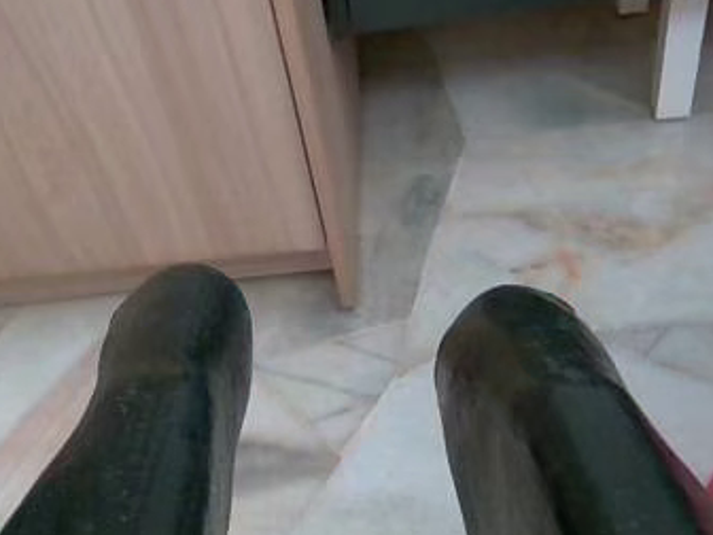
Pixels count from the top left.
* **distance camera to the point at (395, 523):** 72.4 centimetres.
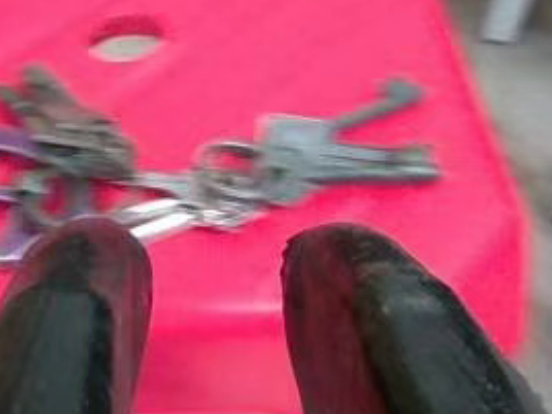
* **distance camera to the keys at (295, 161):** 25.9 centimetres.
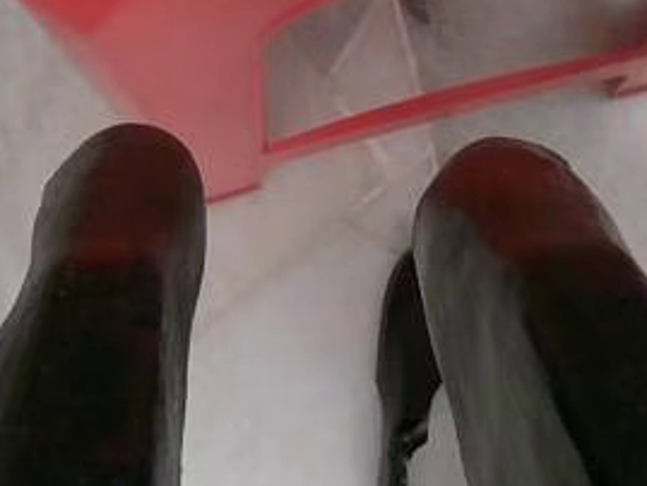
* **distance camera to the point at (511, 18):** 62.8 centimetres.
